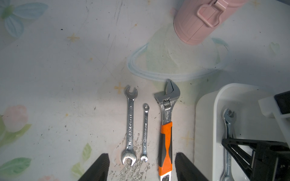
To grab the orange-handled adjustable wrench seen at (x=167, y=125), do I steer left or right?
Right.
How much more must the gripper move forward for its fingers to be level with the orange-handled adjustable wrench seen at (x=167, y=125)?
0.101 m.
